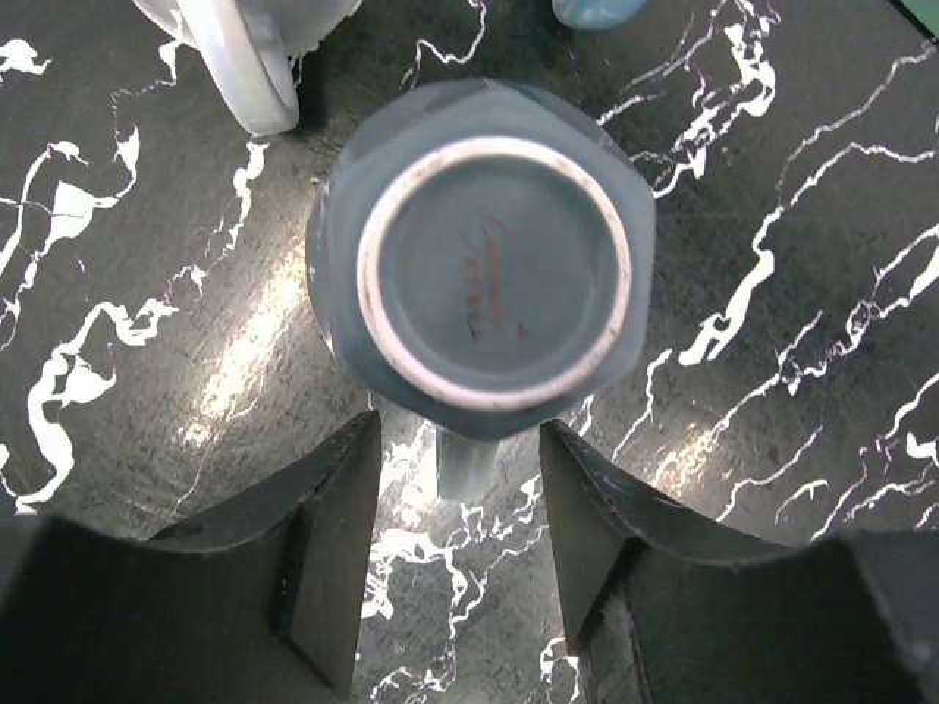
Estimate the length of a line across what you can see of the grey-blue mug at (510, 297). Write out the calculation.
True span: about 6.3 cm
Edges: (368, 119), (588, 394)
Apparent span = sqrt((588 - 368)^2 + (394 - 119)^2) = 352 px
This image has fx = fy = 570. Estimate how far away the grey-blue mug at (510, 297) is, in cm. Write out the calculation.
Distance from the camera = focal length * true span / apparent span = 570 * 6.3 / 352 = 10.2 cm
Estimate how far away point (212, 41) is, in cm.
13.5
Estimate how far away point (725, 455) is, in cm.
23.2
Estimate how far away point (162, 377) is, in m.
0.209
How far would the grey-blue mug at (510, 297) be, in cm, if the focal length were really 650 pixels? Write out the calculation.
Distance from the camera = focal length * true span / apparent span = 650 * 6.3 / 352 = 11.6 cm
